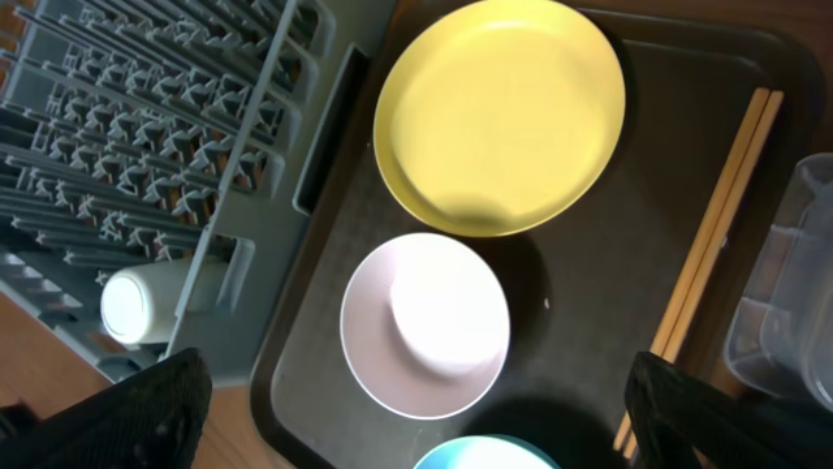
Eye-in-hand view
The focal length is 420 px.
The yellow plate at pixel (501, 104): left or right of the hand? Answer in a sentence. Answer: Relative to the gripper, the yellow plate is on the right.
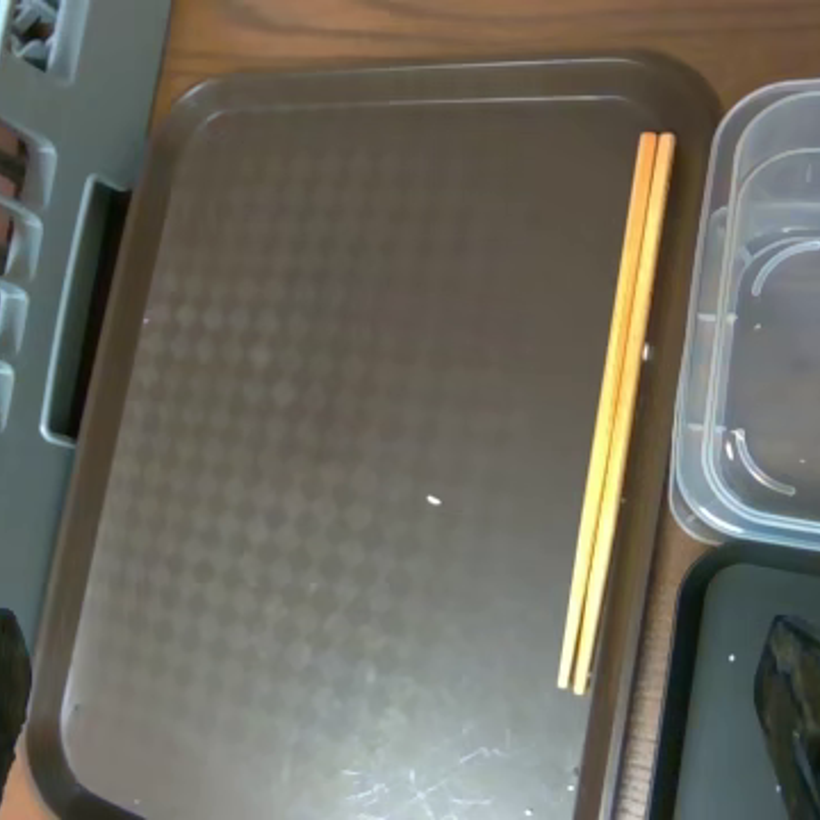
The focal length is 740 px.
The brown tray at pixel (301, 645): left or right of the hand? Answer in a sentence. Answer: Relative to the gripper, the brown tray is on the left.
